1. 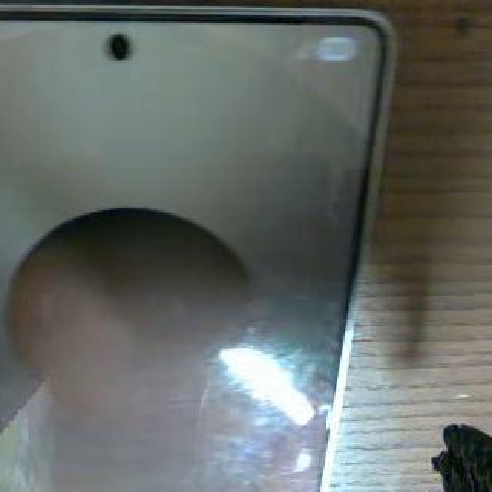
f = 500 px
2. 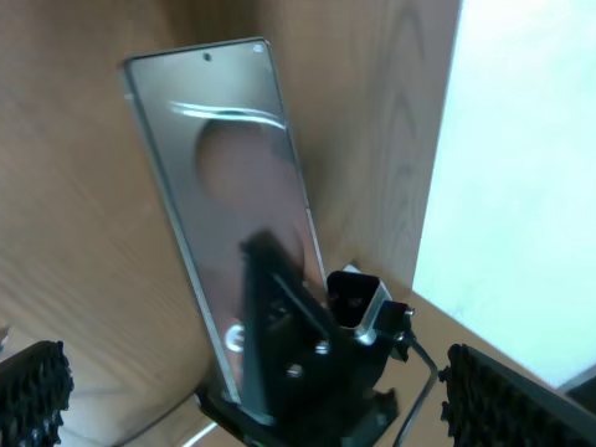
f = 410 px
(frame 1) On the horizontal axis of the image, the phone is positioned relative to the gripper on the left.
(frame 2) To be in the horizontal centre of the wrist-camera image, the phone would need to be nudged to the right.
